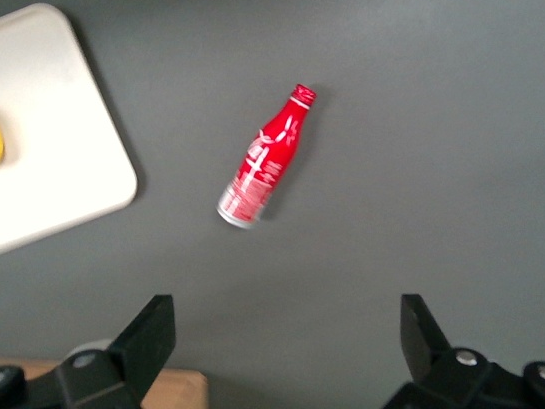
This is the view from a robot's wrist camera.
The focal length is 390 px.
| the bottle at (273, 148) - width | 0.050 m. |
